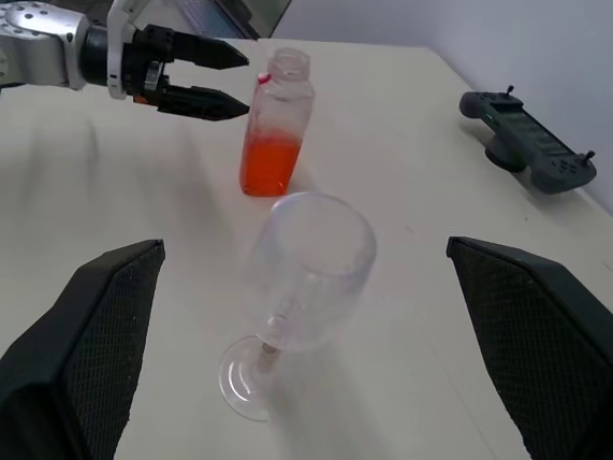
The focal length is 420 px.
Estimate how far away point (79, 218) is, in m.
0.406
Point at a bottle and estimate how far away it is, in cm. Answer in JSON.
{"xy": [283, 95], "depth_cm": 37.8}
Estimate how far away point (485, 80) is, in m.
0.772
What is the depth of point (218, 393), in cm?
31.5
